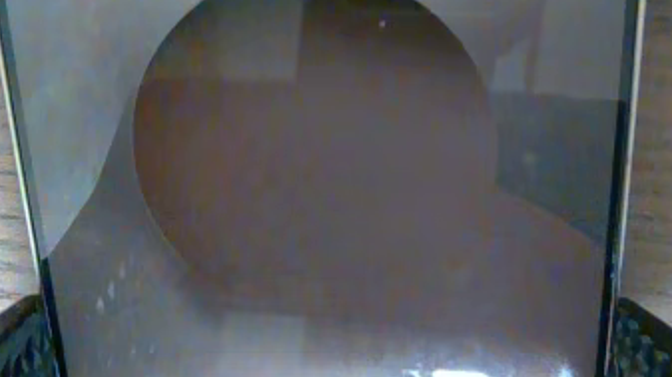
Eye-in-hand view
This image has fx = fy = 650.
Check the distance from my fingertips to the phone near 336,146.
about 1 in
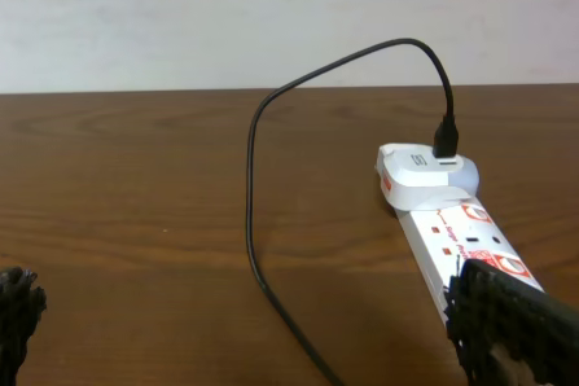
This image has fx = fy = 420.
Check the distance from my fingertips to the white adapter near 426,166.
about 11 in
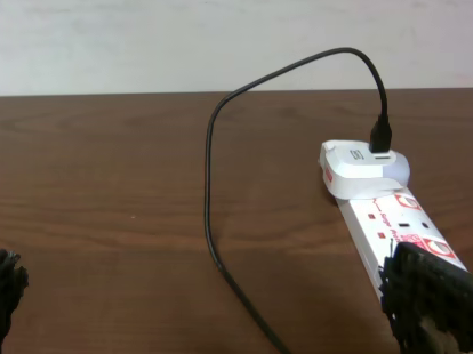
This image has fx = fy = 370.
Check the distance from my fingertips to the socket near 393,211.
about 11 in
